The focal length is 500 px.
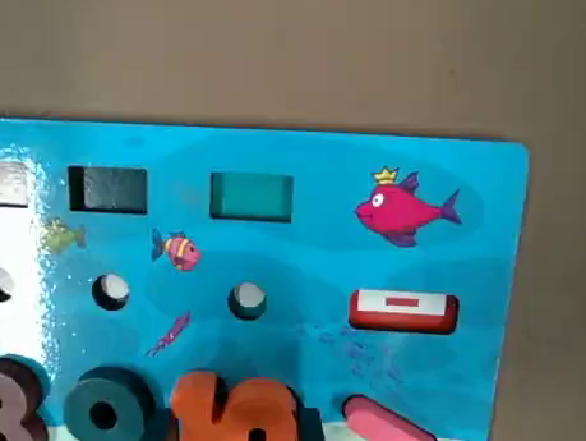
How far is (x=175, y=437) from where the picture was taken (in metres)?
0.14

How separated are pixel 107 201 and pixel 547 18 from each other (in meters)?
0.14

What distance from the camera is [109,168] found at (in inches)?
6.03

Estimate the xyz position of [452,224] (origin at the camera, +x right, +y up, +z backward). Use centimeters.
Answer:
(4.8, -0.1, -15.1)

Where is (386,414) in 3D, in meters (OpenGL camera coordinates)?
(0.030, -0.062, -0.155)

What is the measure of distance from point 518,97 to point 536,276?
0.05 meters

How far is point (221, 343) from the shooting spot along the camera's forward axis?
0.16 meters

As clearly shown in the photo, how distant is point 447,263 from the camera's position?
0.15 meters

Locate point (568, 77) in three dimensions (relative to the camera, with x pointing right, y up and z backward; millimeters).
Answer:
(78, 40, -148)

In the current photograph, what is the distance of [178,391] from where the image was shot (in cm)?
14.6

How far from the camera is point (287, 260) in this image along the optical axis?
15.3cm

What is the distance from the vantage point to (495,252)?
152 mm

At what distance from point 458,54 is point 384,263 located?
6.4 centimetres

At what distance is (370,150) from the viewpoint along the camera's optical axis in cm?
14.8

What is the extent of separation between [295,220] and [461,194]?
0.05 meters

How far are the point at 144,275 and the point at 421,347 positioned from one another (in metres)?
0.09

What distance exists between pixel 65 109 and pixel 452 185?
0.393 feet

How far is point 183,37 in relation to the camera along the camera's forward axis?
0.15m
